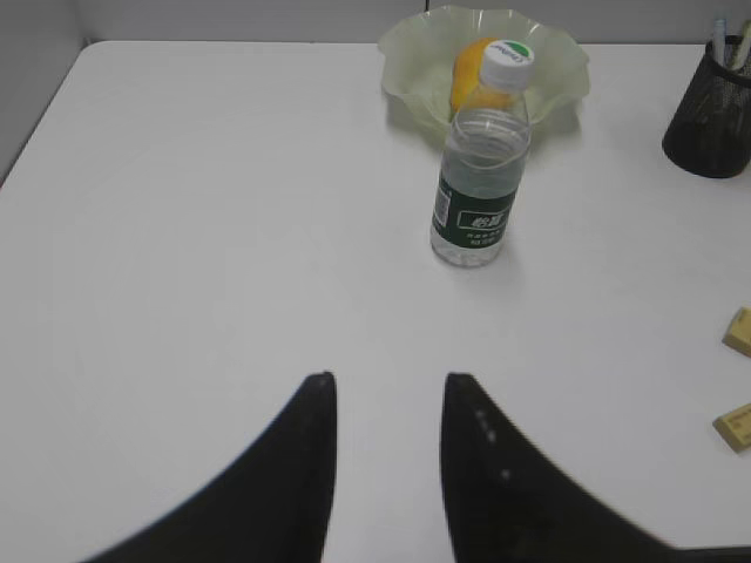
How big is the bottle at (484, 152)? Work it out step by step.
Physical size: about 16.7 cm
Opposite edges: (453, 263), (517, 42)
Apparent size = sqrt((517 - 453)^2 + (263 - 42)^2) = 230 px
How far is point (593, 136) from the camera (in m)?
0.579
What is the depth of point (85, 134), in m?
0.555
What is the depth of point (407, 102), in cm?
54.7
